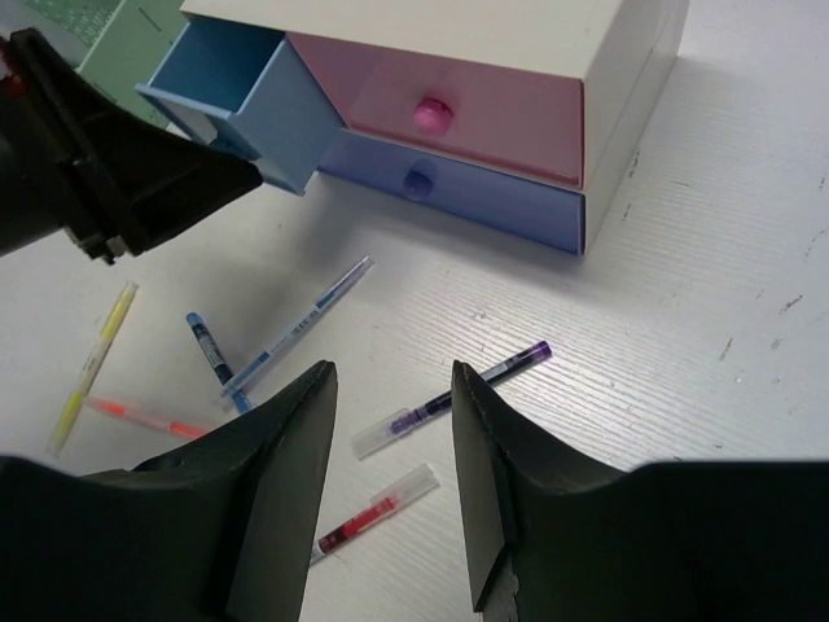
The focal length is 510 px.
How far is the purple pen displaced sideways from the gripper fingers in m? Format: JSON Count right as positive.
Answer:
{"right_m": -0.014}
So is the pink drawer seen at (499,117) left of the fingers, or right of them? Format: JSON
Answer:
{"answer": "right"}
Please tell me the depth of the purple pen as seen from the camera. [m] Format: JSON
Answer:
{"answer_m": 0.327}
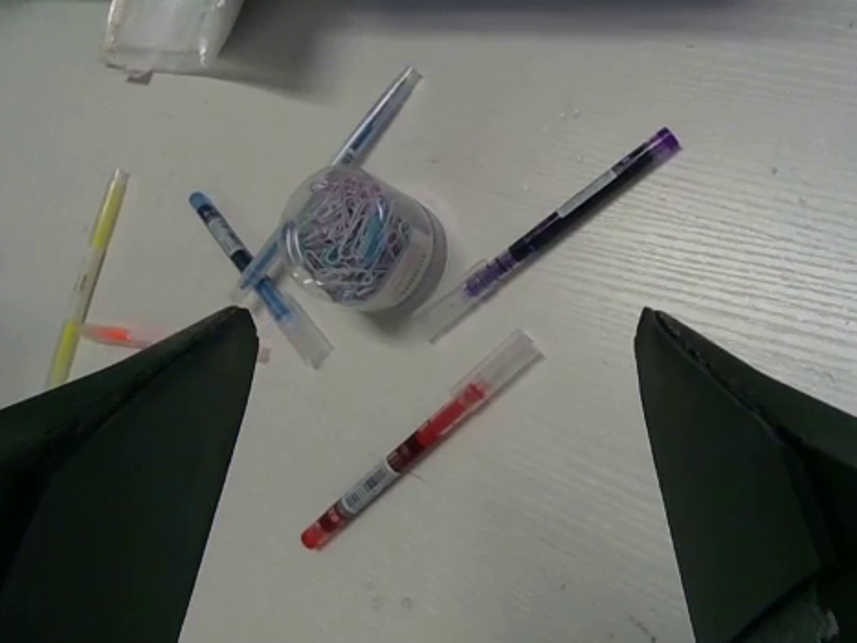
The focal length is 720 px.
How far is the purple pen seen at (485,278) displaced sideways from the gripper fingers in m? Format: JSON Count right as positive.
Answer:
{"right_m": 0.010}
So is the yellow pen seen at (105,219) left of the fingers, or right of them? Format: JSON
Answer:
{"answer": "left"}
Please tell me the depth of the purple pen seen at (485,278) as seen from the camera. [m] Format: JSON
Answer:
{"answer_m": 0.323}
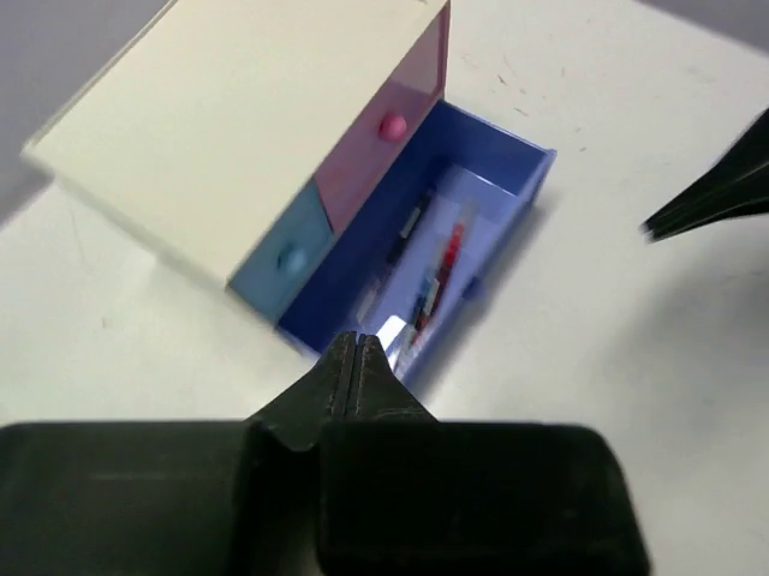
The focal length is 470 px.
How far is the blue drawer seen at (279,267) displaced sideways from the gripper fingers in m? Format: JSON Positive means right.
Answer:
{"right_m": -0.053}
Please tell me the depth of the blue drawer seen at (279,267) as seen from the camera. [m] Format: JSON
Answer:
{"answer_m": 0.281}
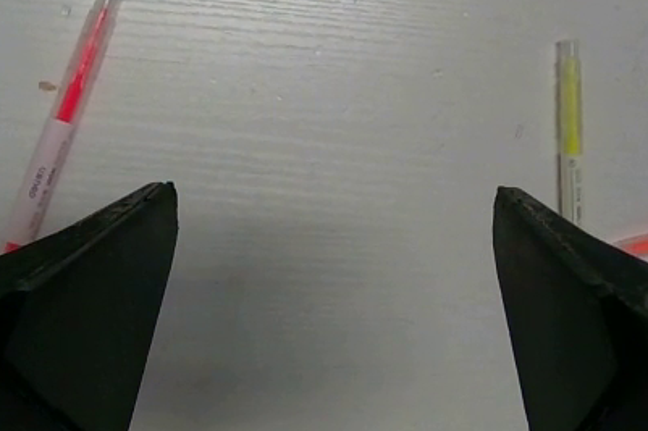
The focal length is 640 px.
How far is the yellow pen seen at (569,75) displaced sideways from the gripper fingers in m? Format: JSON Count right as positive.
Answer:
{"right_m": 0.104}
Please tell me the depth of the pink pen seen at (60,131) as seen from the camera. [m] Format: JSON
Answer:
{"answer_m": 0.241}
